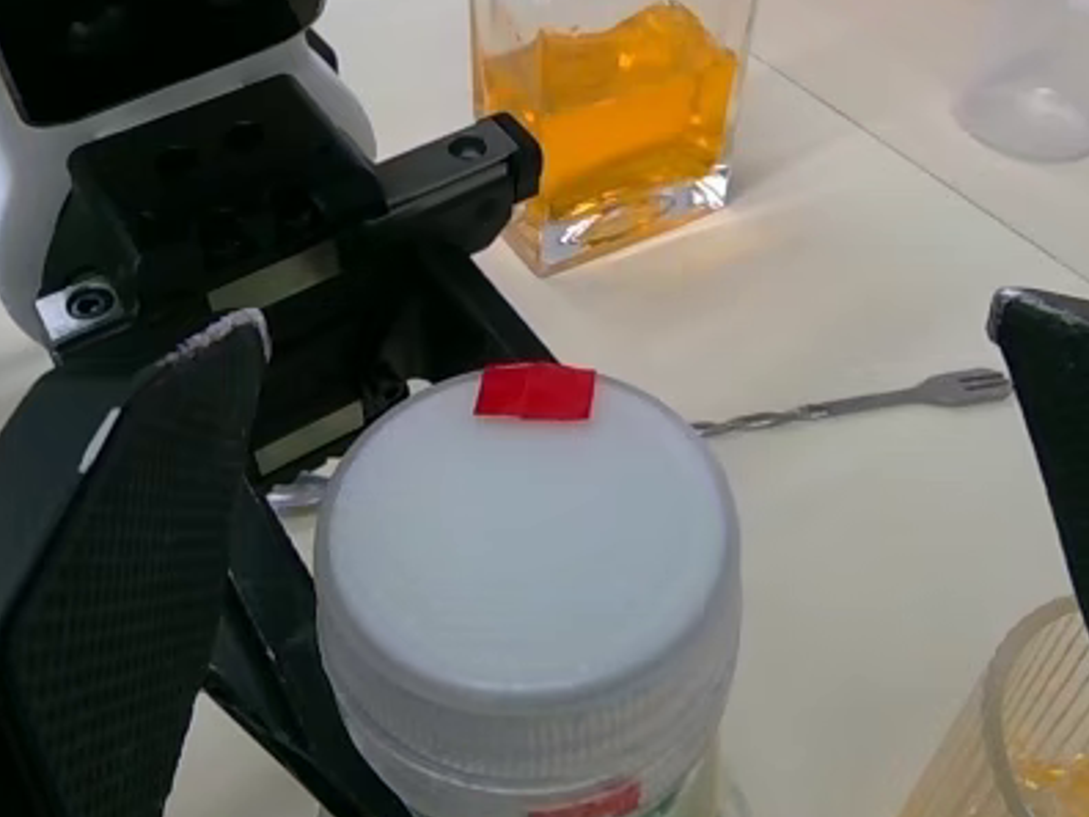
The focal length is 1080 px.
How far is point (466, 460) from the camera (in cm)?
9.7
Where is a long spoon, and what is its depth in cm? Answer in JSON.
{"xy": [831, 408], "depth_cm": 35.8}
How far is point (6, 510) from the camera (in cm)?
6.3
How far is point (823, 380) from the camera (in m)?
0.370
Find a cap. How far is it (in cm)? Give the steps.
Location: (532, 543)
Edge pixels: (320, 605), (738, 605)
Size in the image = 738 − 320 = 418 px
Real size ≈ 3.4 cm
Distance = focal length × real size / size in the image = 1080 × 3.4 / 418 = 8.8 cm
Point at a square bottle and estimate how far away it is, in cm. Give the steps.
Location: (614, 103)
Edge pixels: (471, 64), (743, 57)
Size in the image = √((743 − 471)² + (64 − 57)²) = 272 px
Real size ≈ 10.0 cm
Distance = focal length × real size / size in the image = 1080 × 10.0 / 272 = 39.7 cm
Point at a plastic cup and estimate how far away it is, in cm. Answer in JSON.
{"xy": [1054, 28], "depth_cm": 43.0}
